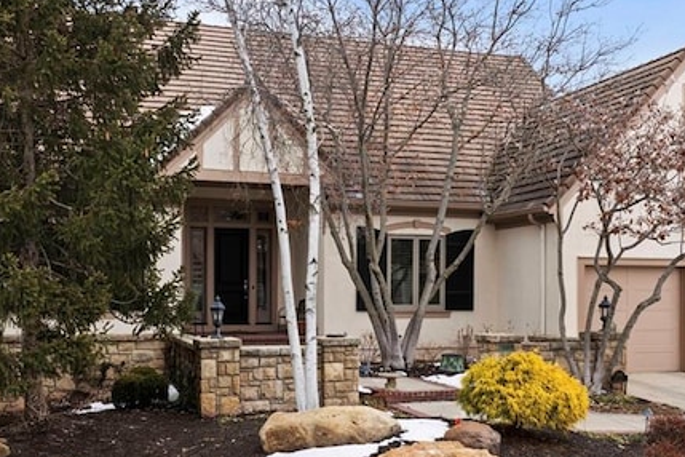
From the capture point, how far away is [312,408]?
8.85 meters

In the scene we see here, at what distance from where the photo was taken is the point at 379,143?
1593cm

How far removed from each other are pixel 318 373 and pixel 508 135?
666 cm

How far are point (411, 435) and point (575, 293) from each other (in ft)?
27.2

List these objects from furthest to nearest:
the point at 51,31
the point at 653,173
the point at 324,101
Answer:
1. the point at 324,101
2. the point at 653,173
3. the point at 51,31

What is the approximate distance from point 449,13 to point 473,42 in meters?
0.69

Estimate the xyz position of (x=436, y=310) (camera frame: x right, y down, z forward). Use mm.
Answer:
(1804, 1570, 16556)

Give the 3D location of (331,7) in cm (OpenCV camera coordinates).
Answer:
(-18, -351, 1361)

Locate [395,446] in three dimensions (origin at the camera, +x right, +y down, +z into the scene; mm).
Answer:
(452, 1861, 7451)

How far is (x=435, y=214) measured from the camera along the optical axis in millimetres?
16567

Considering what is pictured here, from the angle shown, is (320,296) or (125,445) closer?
(125,445)

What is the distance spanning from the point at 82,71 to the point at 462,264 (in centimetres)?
1017

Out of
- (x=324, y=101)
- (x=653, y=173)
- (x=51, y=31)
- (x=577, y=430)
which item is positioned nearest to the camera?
(x=51, y=31)

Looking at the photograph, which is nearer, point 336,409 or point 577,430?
point 336,409

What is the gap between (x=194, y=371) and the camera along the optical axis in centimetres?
1045

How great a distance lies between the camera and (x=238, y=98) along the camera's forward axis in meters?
14.4

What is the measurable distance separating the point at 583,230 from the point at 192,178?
345 inches

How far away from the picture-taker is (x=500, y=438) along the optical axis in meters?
7.90

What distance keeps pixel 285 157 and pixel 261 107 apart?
5.19 m

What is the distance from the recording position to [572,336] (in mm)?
15002

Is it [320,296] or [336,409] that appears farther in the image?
[320,296]

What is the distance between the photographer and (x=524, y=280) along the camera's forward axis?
16190 millimetres

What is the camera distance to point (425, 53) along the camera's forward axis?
592 inches
